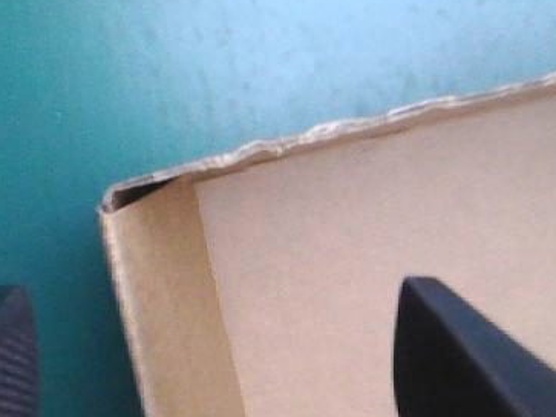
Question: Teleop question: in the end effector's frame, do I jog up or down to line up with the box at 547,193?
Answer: The gripper should go down.

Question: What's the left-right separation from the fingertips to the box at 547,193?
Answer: For the box at 547,193: 12.2 centimeters right.

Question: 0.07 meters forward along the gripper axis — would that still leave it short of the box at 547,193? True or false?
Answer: true

